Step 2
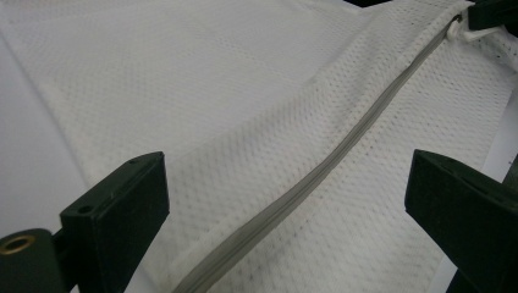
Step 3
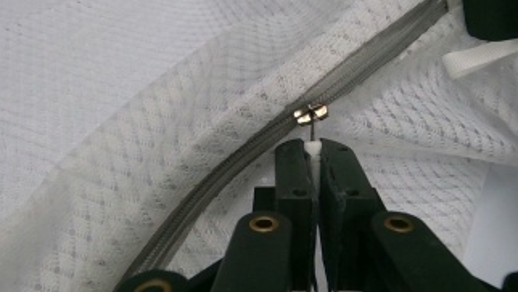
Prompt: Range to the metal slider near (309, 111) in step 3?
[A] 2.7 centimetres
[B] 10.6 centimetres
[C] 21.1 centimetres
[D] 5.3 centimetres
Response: B

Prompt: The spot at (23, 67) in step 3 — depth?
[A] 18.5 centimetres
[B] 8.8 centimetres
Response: A

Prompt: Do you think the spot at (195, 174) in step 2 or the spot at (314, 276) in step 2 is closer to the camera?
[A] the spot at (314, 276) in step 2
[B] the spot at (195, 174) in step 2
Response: A

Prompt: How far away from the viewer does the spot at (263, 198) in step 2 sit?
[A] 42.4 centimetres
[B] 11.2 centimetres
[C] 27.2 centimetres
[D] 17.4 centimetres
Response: D

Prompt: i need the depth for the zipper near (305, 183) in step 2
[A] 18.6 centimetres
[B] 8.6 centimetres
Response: A

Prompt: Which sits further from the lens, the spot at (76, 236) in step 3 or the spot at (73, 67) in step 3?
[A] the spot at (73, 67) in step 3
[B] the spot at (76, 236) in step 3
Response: A

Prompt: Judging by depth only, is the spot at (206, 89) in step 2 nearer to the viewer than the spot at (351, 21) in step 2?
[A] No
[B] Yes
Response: B

